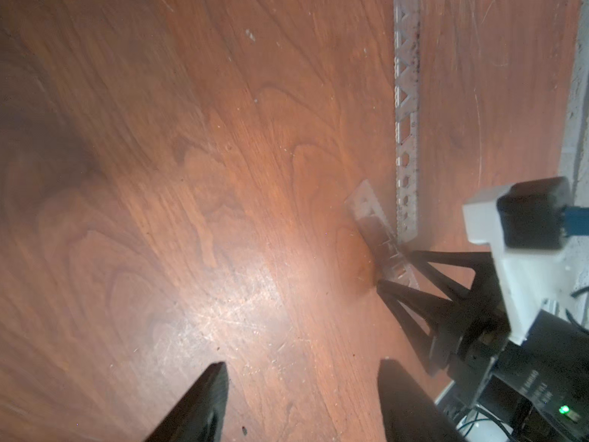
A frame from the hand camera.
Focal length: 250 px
the spot at pixel x=562, y=354 depth ... 15.5 centimetres
line length the spot at pixel x=473, y=86 to the spot at pixel x=97, y=285 ... 35.4 centimetres
distance from the spot at pixel x=70, y=179 to the spot at pixel x=63, y=136 ... 1.9 centimetres
d(the spot at pixel x=428, y=176, the spot at pixel x=562, y=354) ... 16.2 centimetres
range to the spot at pixel x=428, y=176 ... 25.4 centimetres
the spot at pixel x=473, y=86 distance from lens ... 25.7 centimetres
the spot at pixel x=70, y=179 distance from viewpoint ... 13.0 centimetres
the spot at pixel x=63, y=136 camera depth ... 12.6 centimetres
